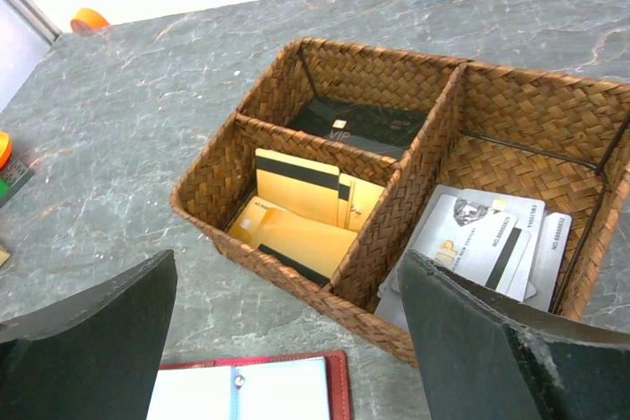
Which way across the photo must the basket at (532,133) be dragged so that it reaches the leather at (336,361)? Answer right or left.
left
Would a 250 mm advance of the gripper push its fingertips past the spot where they're even with the basket at (532,133)?
yes
Compared to the basket at (532,133), which way vertically is the leather at (336,361) in the image, down or up?
down
